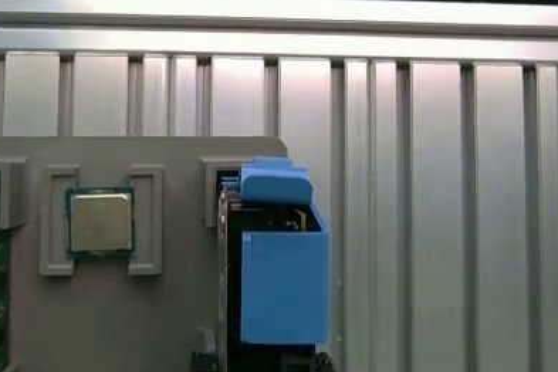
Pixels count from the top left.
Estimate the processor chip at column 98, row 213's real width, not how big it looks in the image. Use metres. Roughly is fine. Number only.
0.03
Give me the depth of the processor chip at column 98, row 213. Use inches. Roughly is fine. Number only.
12
